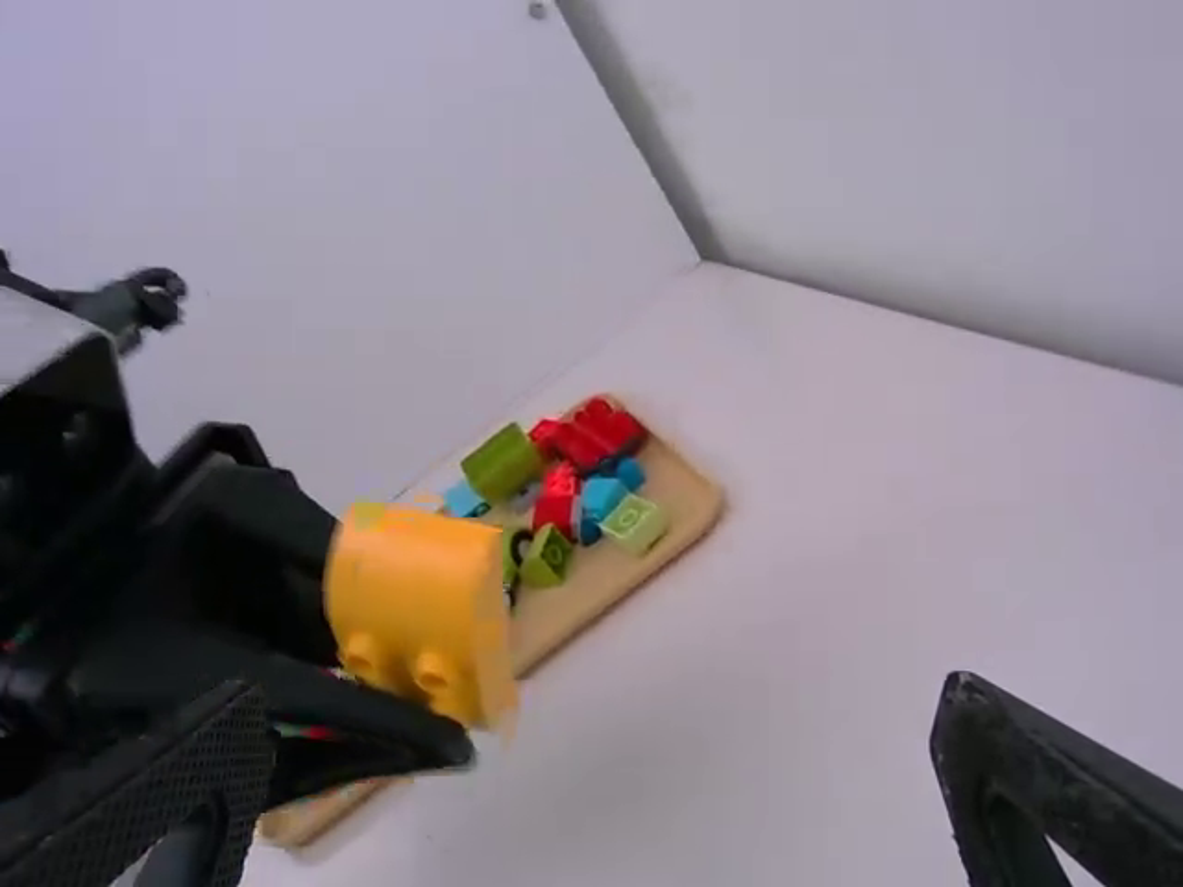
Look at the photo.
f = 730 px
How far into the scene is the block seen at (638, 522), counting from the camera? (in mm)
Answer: 479 mm from the camera.
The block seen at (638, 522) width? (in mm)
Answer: Roughly 36 mm.
